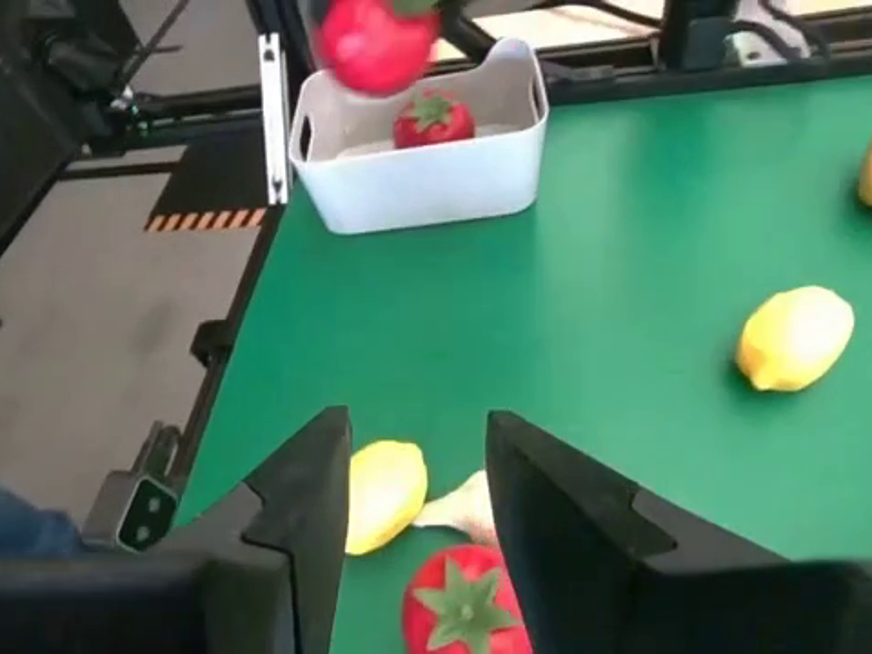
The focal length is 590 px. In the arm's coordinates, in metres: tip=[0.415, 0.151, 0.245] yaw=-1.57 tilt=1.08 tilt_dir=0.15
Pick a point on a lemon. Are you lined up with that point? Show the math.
Lemon: pixel (798, 327)
Where the gripper would land, going straight down: below the picture
Error right in the picture ≈ 0.174 m
Error up in the picture ≈ 0.151 m
Picture right, in the arm's axes = (cos(yaw), sin(yaw)) = (cos(-1.57), sin(-1.57)) = (0.001, -1.000)
Picture up, in the arm's axes = (-sin(yaw), cos(yaw)) = (1.000, 0.001)
Move = error right × picture right + error up × picture up = 0.174 × (0.001, -1.000) + 0.151 × (1.000, 0.001) = (0.151, -0.174) m
Goal = tip + move = (0.415, 0.151) + (0.151, -0.174) = (0.566, -0.023) m
Length of the move = √(0.151² + (-0.174)²) = 0.230 m
Lined up (within 0.02 m)? 0.230 ≥ 0.02, so no
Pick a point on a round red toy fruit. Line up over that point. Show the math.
Round red toy fruit: pixel (435, 120)
Where the gripper would land, going straight down: below the picture
Error right in the picture ≈ -0.002 m
Error up in the picture ≈ 0.375 m
Picture right, in the arm's axes = (cos(yaw), sin(yaw)) = (cos(-1.57), sin(-1.57)) = (0.001, -1.000)
Picture up, in the arm's axes = (-sin(yaw), cos(yaw)) = (1.000, 0.001)
Move = error right × picture right + error up × picture up = -0.002 × (0.001, -1.000) + 0.375 × (1.000, 0.001) = (0.375, 0.002) m
Goal = tip + move = (0.415, 0.151) + (0.375, 0.002) = (0.790, 0.153) m
Length of the move = √(0.375² + 0.002²) = 0.375 m
Lined up already (within 0.02 m)? 0.375 ≥ 0.02, so no
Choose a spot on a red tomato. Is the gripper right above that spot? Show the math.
Red tomato: pixel (375, 44)
Where the gripper would land, going straight down: below the picture
Error right in the picture ≈ -0.019 m
Error up in the picture ≈ 0.261 m
Picture right, in the arm's axes = (cos(yaw), sin(yaw)) = (cos(-1.57), sin(-1.57)) = (0.001, -1.000)
Picture up, in the arm's axes = (-sin(yaw), cos(yaw)) = (1.000, 0.001)
Move = error right × picture right + error up × picture up = -0.019 × (0.001, -1.000) + 0.261 × (1.000, 0.001) = (0.261, 0.019) m
Goal = tip + move = (0.415, 0.151) + (0.261, 0.019) = (0.676, 0.170) m
Length of the move = √(0.261² + 0.019²) = 0.262 m
Lined up (within 0.02 m)? 0.262 ≥ 0.02, so no
